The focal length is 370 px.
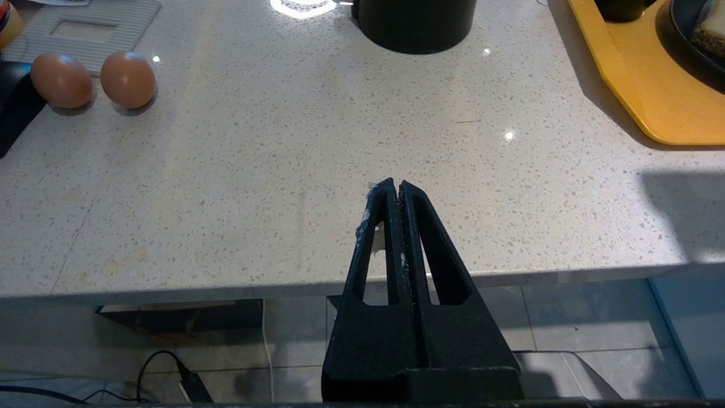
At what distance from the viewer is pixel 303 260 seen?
0.946 ft

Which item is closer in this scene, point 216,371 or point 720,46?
point 720,46

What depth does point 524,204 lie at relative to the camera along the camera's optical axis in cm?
31.4

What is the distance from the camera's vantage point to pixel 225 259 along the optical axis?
0.947 feet

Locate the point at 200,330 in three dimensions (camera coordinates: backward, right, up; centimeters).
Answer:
(-112.0, -50.4, -36.7)

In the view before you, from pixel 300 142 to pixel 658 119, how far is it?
1.145ft

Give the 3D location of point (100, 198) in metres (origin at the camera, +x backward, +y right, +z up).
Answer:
(-0.316, -0.230, 0.011)

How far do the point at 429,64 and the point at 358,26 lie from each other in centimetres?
9.7

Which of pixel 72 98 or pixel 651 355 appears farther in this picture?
pixel 651 355

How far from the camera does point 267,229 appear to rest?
30.0 cm

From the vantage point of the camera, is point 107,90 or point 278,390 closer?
point 107,90

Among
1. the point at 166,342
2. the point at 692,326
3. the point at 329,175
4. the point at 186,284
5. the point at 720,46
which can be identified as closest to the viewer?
the point at 186,284

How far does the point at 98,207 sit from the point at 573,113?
0.452 m

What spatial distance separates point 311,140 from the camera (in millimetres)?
342

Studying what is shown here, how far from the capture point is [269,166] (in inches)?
12.93

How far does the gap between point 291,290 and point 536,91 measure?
12.27 inches

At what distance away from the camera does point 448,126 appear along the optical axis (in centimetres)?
35.3

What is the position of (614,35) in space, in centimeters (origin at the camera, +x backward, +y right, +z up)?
(-40.7, 28.3, 19.9)

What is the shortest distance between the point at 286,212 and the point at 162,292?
0.113m

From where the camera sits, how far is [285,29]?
409 mm

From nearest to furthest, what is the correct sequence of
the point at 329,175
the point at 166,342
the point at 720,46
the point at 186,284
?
1. the point at 186,284
2. the point at 329,175
3. the point at 720,46
4. the point at 166,342

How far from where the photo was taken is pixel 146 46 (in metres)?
0.392

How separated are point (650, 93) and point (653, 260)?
0.617ft
